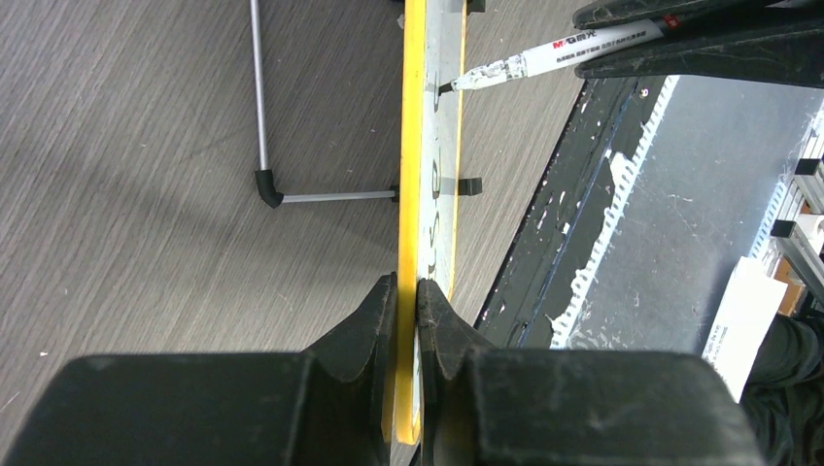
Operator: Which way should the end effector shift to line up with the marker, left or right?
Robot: right
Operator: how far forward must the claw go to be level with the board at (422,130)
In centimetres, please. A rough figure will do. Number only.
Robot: 2
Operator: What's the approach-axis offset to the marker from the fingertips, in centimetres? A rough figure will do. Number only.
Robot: 7
